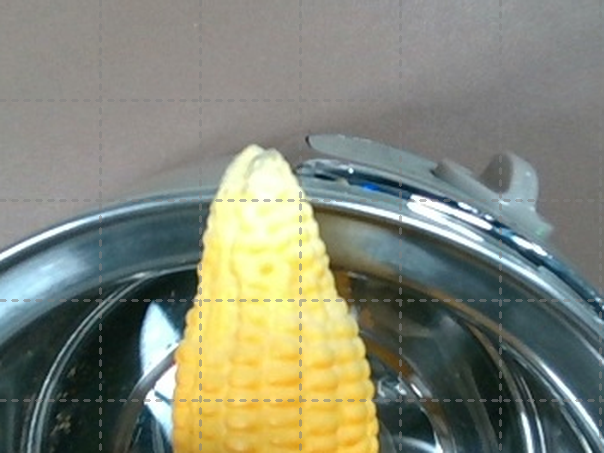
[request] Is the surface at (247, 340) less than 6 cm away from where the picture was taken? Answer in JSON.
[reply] {"estimate": false}
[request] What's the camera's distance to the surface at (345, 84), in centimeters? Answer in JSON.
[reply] {"estimate_cm": 27.1}
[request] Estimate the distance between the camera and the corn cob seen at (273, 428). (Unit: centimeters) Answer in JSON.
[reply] {"estimate_cm": 12.0}
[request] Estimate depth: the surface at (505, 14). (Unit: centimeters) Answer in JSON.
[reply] {"estimate_cm": 26.4}
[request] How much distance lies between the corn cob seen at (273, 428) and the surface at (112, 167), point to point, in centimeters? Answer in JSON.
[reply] {"estimate_cm": 18.7}
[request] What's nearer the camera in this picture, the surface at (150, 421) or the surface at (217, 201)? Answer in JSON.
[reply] {"estimate": "surface at (217, 201)"}
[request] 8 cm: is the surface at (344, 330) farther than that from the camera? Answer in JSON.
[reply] {"estimate": true}
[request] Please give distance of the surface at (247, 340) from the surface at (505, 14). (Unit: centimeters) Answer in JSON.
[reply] {"estimate_cm": 19.8}
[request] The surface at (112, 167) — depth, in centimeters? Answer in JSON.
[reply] {"estimate_cm": 28.1}
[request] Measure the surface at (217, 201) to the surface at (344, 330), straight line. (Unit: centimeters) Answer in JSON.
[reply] {"estimate_cm": 3.5}
